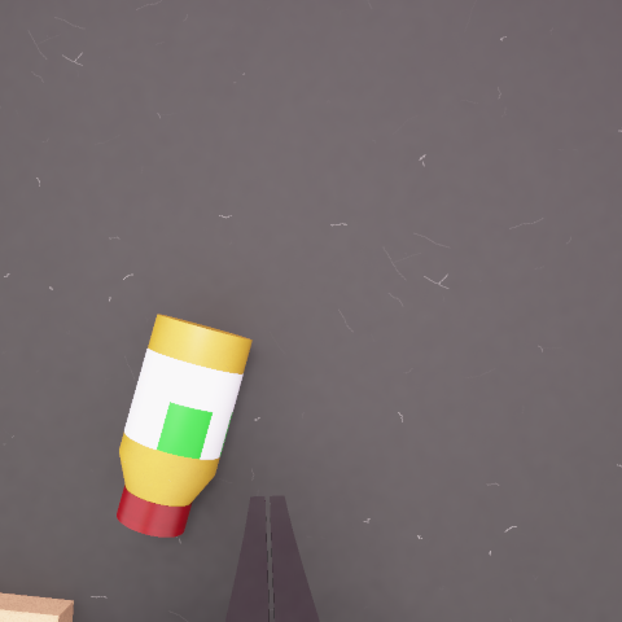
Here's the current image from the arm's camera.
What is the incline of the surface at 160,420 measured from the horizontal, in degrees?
9

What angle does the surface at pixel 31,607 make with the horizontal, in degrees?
89

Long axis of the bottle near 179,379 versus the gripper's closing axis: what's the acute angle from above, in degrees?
72

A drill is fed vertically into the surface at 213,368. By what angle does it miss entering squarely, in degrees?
32

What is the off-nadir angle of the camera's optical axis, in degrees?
3

